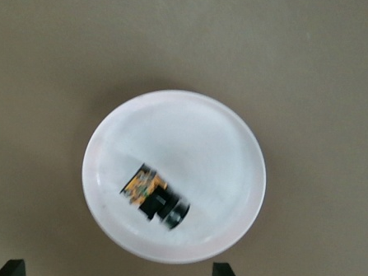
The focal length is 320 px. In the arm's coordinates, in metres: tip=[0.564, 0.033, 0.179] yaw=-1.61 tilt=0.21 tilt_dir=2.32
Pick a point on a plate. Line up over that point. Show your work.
Plate: pixel (207, 136)
Spot straight below the gripper: (155, 167)
Error right in the image ≈ 0.052 m
Error up in the image ≈ 0.034 m
Image right, in the arm's axes = (cos(yaw), sin(yaw)) = (cos(-1.61), sin(-1.61)) = (-0.039, -0.999)
Image up, in the arm's axes = (-sin(yaw), cos(yaw)) = (0.999, -0.039)
Move = error right × image right + error up × image up = 0.052 × (-0.039, -0.999) + 0.034 × (0.999, -0.039) = (0.032, -0.053) m
Target = tip + move = (0.564, 0.033) + (0.032, -0.053) = (0.596, -0.020) m
Length of the move = √(0.032² + (-0.053)²) = 0.062 m
Lined up before the move (within 0.02 m)? 0.062 ≥ 0.02, so no
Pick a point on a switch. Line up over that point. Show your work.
Switch: pixel (156, 194)
Spot straight below the gripper: (155, 167)
Error right in the image ≈ 0.004 m
Error up in the image ≈ -0.020 m
Image right, in the arm's axes = (cos(yaw), sin(yaw)) = (cos(-1.61), sin(-1.61)) = (-0.039, -0.999)
Image up, in the arm's axes = (-sin(yaw), cos(yaw)) = (0.999, -0.039)
Move = error right × image right + error up × image up = 0.004 × (-0.039, -0.999) + (-0.020) × (0.999, -0.039) = (-0.020, -0.003) m
Target = tip + move = (0.564, 0.033) + (-0.020, -0.003) = (0.544, 0.030) m
Length of the move = √((-0.020)² + (-0.003)²) = 0.02022 m
Lined up before the move (within 0.02 m)? 0.02022 ≥ 0.02, so no
